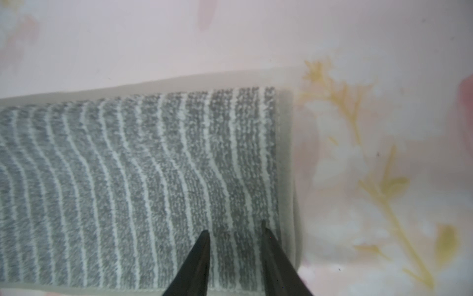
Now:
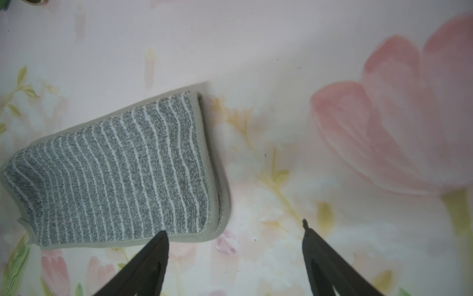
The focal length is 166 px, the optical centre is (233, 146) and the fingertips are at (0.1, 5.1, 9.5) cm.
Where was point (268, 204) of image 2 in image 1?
[368, 222]
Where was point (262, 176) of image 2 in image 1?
[368, 183]
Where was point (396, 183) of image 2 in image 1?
out of view
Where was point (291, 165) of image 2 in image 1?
[412, 173]
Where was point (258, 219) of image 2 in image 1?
[350, 242]
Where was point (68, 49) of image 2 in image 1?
out of view
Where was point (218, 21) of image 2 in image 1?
out of view
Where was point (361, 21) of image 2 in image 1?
out of view
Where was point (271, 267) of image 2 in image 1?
out of view
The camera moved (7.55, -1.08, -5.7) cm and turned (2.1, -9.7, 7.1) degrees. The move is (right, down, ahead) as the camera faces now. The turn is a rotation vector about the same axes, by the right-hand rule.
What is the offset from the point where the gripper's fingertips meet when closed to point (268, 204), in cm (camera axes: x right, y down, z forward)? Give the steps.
In image 1: (368, 222)
Lens distortion: small
With the camera's turn undone = (368, 222) rotated by (-2.1, 9.7, -7.1) degrees = (437, 222)
Disparity in x = 437 - 268 = 169 px
Pixels from centre = 437 - 233 = 204 px
Depth = (focal length × move right - pixels from centre × move ahead) / disparity = (166 × 7.55 - 204 × (-5.7)) / 169 = (1253.3 - (-1162.8)) / 169 = 2416.1 / 169 = 14.3 cm
Right of the camera ≈ 3.0 cm
Down from the camera ≈ 4.7 cm
Offset = (right, down, depth) - fingertips = (3.0, 4.7, 14.3) - (0.1, 5.1, 9.5) = (2.9, -0.4, 4.8) cm
If I closed now, would that point be between the fingertips? no
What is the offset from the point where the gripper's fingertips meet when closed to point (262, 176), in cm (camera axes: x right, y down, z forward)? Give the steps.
In image 1: (368, 183)
Lens distortion: small
With the camera's turn undone = (368, 183) rotated by (-2.1, 9.7, -7.1) degrees = (429, 175)
Disparity in x = 429 - 262 = 167 px
Pixels from centre = 429 - 233 = 196 px
Depth = (focal length × move right - pixels from centre × move ahead) / disparity = (166 × 7.55 - 196 × (-5.7)) / 167 = (1253.3 - (-1117.2)) / 167 = 2370.5 / 167 = 14.2 cm
Right of the camera ≈ 2.5 cm
Down from the camera ≈ 2.4 cm
Offset = (right, down, depth) - fingertips = (2.5, 2.4, 14.2) - (0.1, 5.1, 9.5) = (2.4, -2.7, 4.7) cm
If I closed now, would that point be between the fingertips? no
